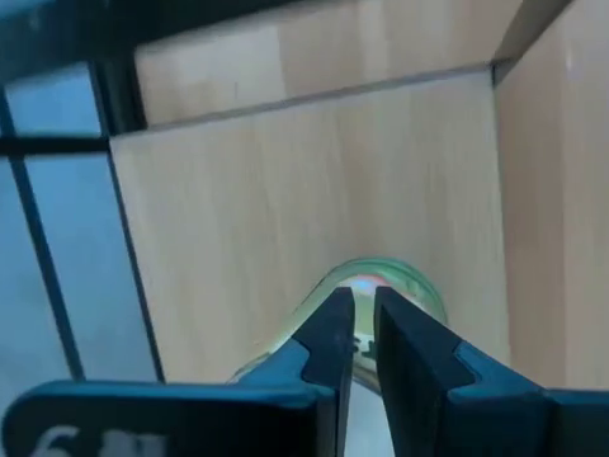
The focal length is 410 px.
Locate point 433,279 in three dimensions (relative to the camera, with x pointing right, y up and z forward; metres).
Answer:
(0.060, -0.024, 0.189)

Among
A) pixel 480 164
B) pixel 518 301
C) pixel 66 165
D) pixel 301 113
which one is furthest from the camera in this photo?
pixel 66 165

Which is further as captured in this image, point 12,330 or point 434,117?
point 12,330

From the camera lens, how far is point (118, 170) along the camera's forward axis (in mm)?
237

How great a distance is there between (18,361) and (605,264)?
6.274 ft

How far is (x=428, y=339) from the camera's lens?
0.07m

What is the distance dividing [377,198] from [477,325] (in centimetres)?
7.5

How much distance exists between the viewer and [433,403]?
62mm

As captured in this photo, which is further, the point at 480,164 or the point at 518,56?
the point at 518,56

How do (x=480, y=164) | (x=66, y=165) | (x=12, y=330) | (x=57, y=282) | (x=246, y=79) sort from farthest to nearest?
(x=12, y=330)
(x=57, y=282)
(x=66, y=165)
(x=246, y=79)
(x=480, y=164)

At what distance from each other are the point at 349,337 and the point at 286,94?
191 mm

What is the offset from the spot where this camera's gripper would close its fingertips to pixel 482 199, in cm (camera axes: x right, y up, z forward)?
(6.2, 3.3, 6.5)

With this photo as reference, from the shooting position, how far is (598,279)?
0.669 ft

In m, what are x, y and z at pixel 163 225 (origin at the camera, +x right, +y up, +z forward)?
(-0.079, 0.002, 0.233)

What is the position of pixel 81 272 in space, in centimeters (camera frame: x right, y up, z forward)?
(-71.6, -14.1, 134.8)

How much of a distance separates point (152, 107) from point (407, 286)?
0.20 m

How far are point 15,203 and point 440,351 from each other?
1.66 meters

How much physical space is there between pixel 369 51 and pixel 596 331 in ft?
0.63

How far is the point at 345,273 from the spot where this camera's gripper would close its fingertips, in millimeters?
97

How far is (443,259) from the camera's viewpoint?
0.18 metres

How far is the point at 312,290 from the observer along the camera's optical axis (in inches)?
8.28

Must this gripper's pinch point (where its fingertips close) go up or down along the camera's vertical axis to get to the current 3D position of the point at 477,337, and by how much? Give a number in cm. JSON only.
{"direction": "down", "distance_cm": 3.0}

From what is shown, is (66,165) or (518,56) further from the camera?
(66,165)

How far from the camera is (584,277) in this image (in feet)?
0.68

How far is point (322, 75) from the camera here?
0.23 meters

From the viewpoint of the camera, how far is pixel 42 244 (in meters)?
1.41

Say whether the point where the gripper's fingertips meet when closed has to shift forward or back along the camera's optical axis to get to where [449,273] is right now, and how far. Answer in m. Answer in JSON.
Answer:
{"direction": "forward", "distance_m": 0.077}
